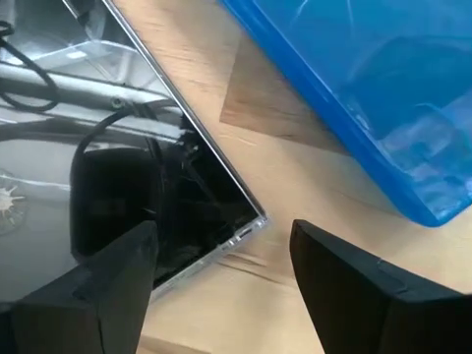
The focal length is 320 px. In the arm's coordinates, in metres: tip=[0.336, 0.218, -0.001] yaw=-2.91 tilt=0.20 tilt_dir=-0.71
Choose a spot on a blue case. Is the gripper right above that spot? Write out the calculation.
Blue case: pixel (389, 63)
Going straight down, the gripper lands at: (224, 225)
Gap right in the picture ~ 0.049 m
Gap up in the picture ~ 0.055 m
Picture right, in the arm's axes = (cos(yaw), sin(yaw)) = (cos(-2.91), sin(-2.91)) = (-0.973, -0.230)
Picture up, in the arm's axes = (-sin(yaw), cos(yaw)) = (0.230, -0.973)
Move = gap right * picture right + gap up * picture up = 0.049 * (-0.973, -0.230) + 0.055 * (0.230, -0.973) = (-0.035, -0.065) m
Target = tip + move = (0.336, 0.218) + (-0.035, -0.065) = (0.301, 0.153) m
Distance to move = sqrt((-0.035)**2 + (-0.065)**2) = 0.074 m
Lined up (within 0.02 m)? 0.074 >= 0.02, so no
